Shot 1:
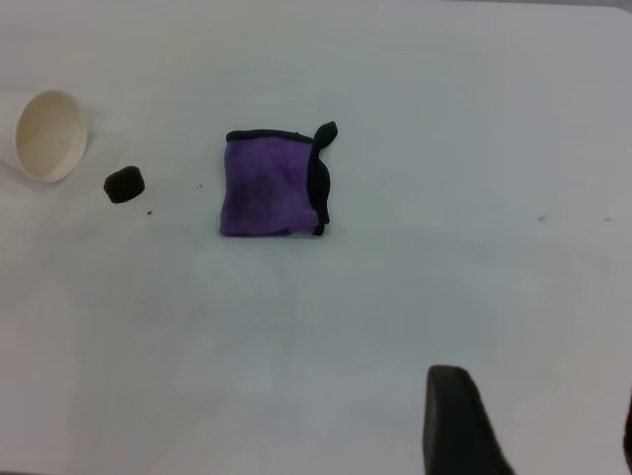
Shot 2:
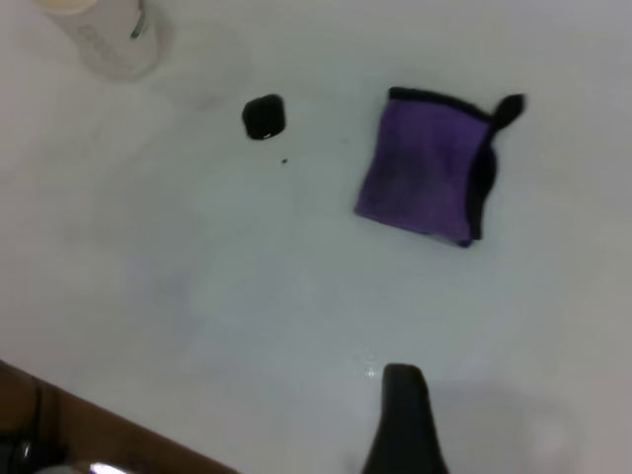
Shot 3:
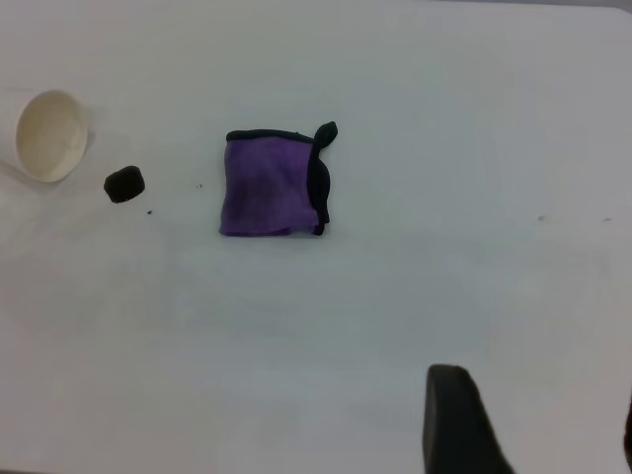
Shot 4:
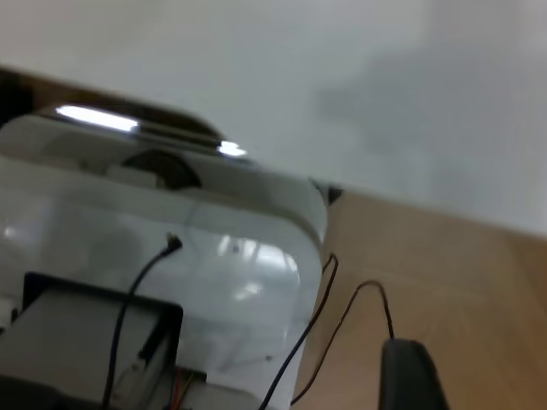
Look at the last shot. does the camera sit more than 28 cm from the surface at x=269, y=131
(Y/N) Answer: Y
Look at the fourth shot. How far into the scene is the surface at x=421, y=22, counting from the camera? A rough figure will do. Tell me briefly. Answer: The depth is 39 cm.
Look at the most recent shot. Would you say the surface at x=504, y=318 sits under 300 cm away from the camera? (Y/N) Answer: Y
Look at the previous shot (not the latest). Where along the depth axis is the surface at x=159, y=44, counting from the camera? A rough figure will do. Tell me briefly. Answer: It's about 71 cm away.
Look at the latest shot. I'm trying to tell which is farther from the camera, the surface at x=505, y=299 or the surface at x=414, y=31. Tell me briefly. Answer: The surface at x=505, y=299 sits farther back.
